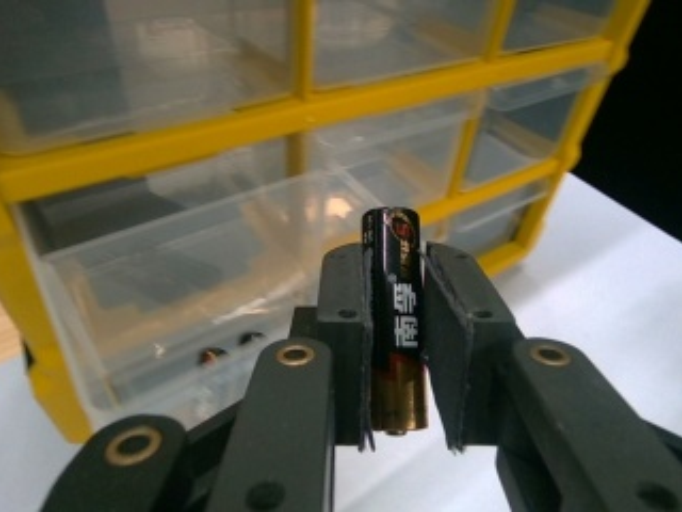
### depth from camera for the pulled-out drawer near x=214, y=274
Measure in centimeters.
The pulled-out drawer near x=214, y=274 has a depth from the camera of 20.9 cm.

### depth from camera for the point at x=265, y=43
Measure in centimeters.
The point at x=265, y=43 has a depth from the camera of 18.4 cm.

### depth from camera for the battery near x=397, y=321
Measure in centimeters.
The battery near x=397, y=321 has a depth from the camera of 9.4 cm.

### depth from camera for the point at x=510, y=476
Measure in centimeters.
The point at x=510, y=476 has a depth from the camera of 7.0 cm.

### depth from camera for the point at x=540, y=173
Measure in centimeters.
The point at x=540, y=173 has a depth from the camera of 37.3 cm.

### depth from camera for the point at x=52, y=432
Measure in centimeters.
The point at x=52, y=432 has a depth from the camera of 30.2 cm.

